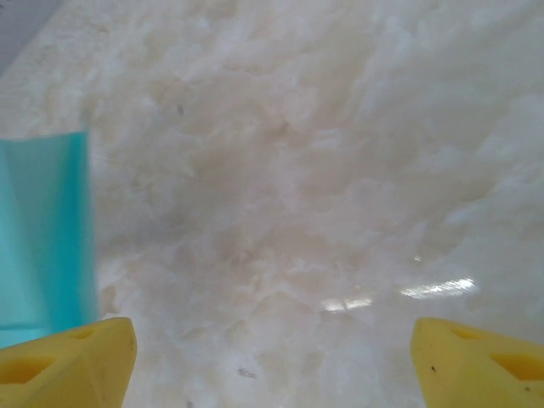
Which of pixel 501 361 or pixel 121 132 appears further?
pixel 121 132

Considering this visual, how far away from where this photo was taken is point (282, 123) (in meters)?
0.219

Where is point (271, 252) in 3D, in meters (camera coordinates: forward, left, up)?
(0.206, 0.000, -0.027)

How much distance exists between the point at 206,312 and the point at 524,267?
17.8cm

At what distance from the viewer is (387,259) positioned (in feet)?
0.555

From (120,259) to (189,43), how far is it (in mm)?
196

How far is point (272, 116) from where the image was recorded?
0.225 meters

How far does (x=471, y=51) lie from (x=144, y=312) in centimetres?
27.0

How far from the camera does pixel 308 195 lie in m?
0.200

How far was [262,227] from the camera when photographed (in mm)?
213

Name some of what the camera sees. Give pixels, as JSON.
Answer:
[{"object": "paper plane", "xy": [42, 229]}]

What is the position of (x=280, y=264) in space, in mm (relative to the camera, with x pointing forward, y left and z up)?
(201, -5, -34)

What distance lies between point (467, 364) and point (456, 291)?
0.093m

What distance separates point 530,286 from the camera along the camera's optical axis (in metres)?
0.137

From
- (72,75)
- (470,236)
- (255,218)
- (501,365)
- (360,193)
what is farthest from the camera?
(72,75)

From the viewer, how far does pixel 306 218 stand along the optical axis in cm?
19.8

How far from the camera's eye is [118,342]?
0.086 m

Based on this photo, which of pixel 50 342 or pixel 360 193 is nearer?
pixel 50 342
